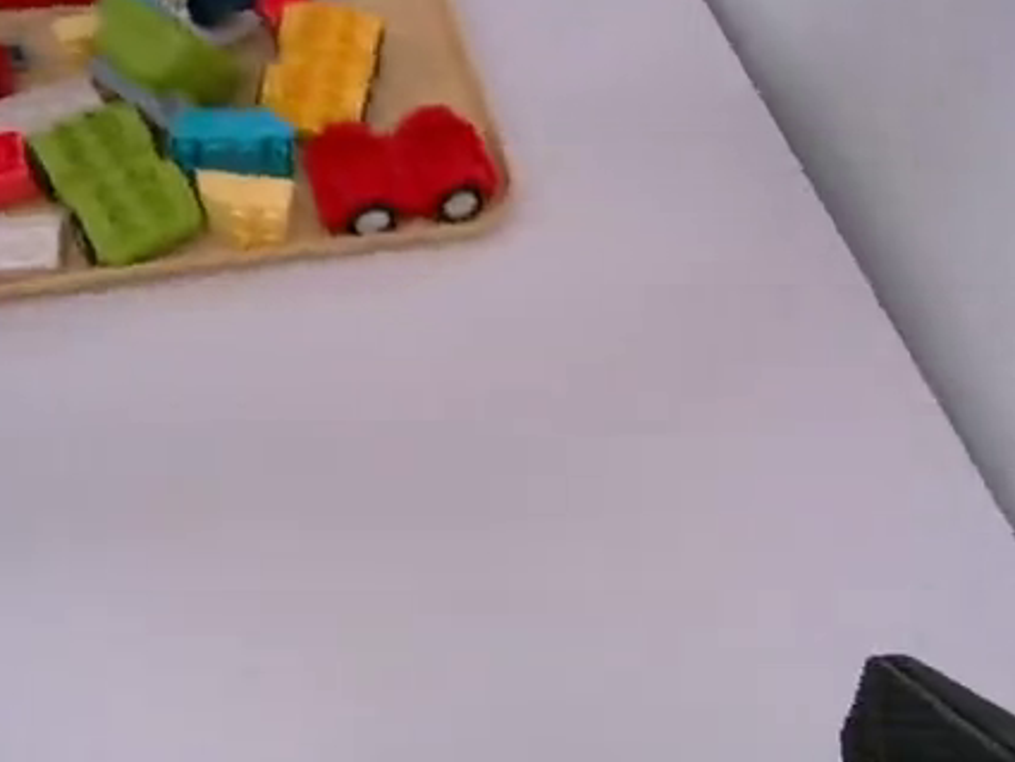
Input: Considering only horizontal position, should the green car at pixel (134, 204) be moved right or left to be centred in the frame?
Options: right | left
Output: right
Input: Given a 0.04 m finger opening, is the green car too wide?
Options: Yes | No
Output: Yes
